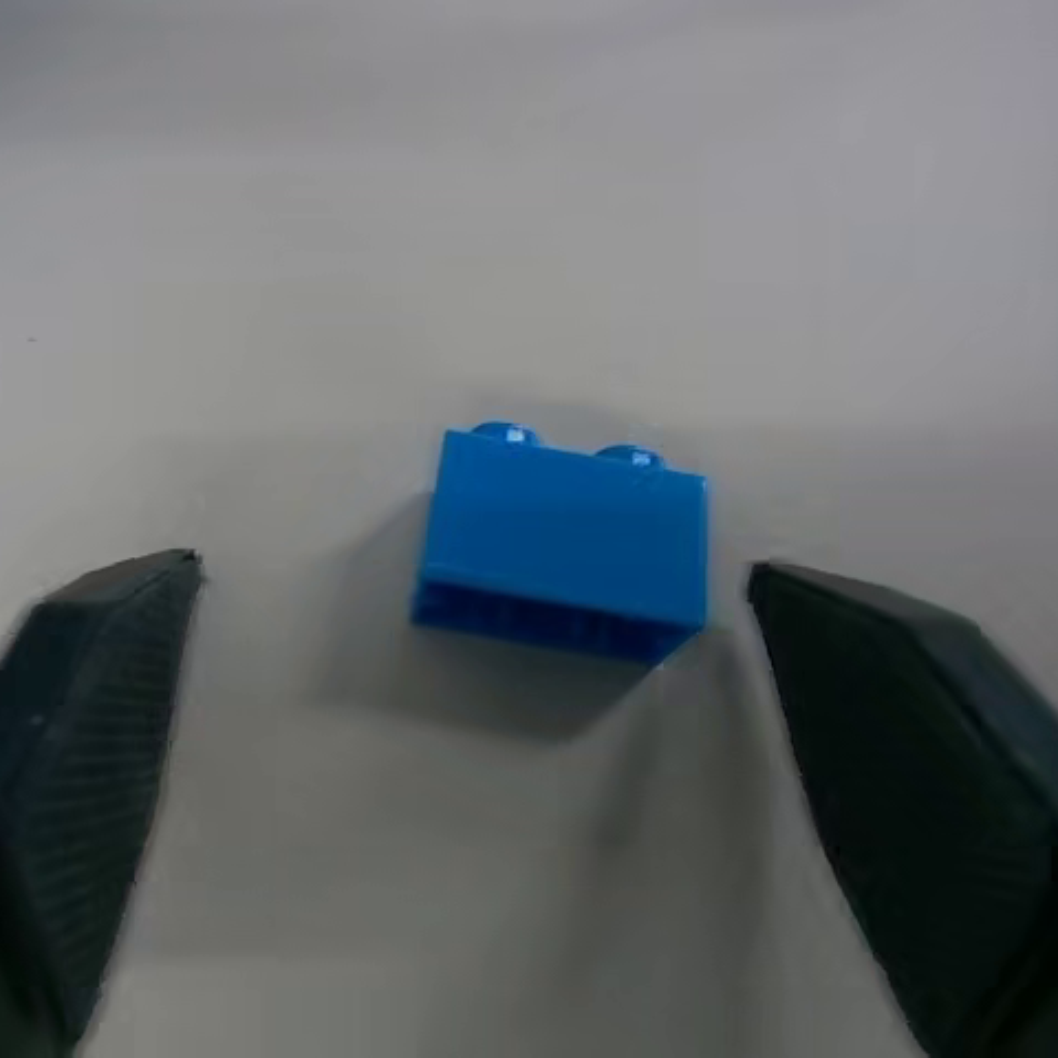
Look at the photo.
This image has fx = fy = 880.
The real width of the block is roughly 3.0 centimetres.
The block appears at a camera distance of 9.4 centimetres.
